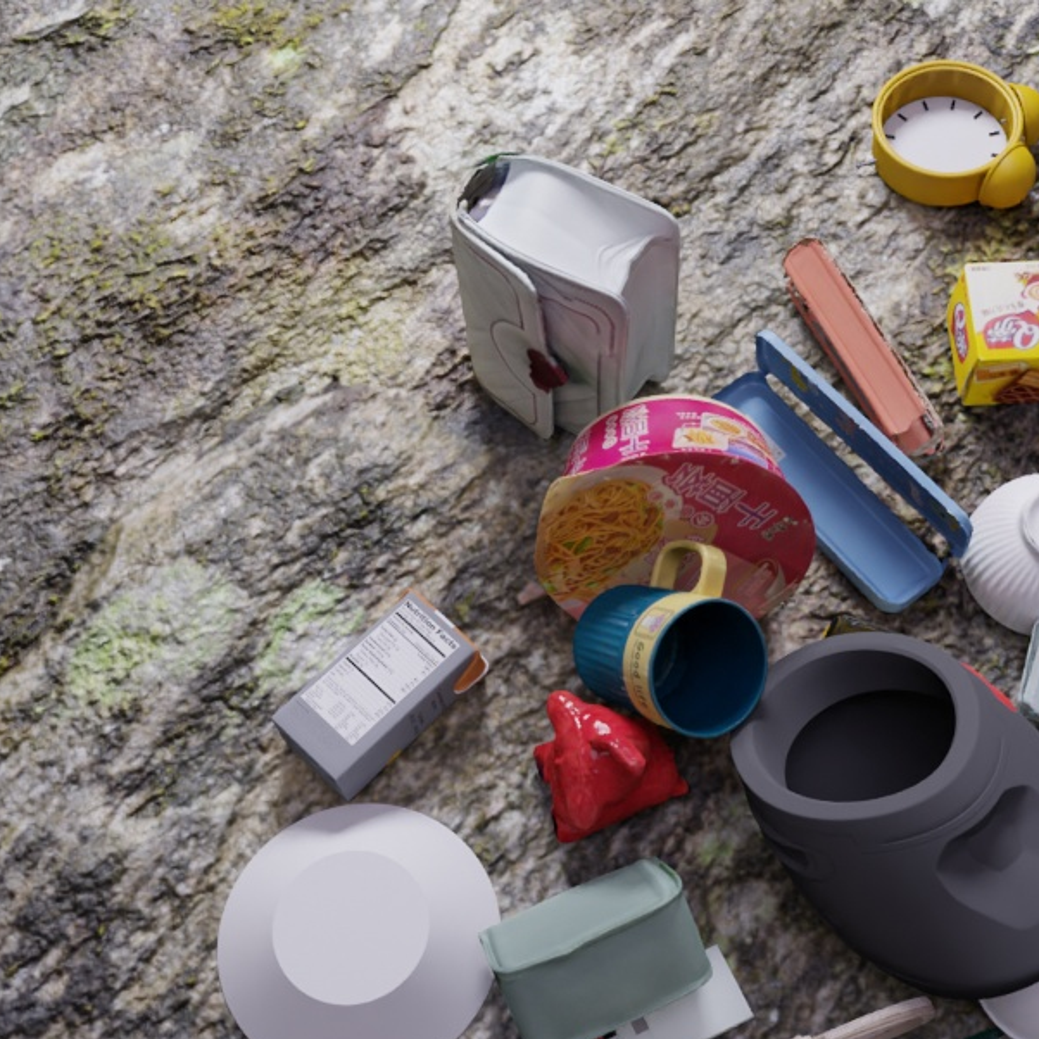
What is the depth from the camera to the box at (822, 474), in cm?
108.6
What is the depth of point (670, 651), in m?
0.93
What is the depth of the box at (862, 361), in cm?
114.7
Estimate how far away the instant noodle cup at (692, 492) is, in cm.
102.2
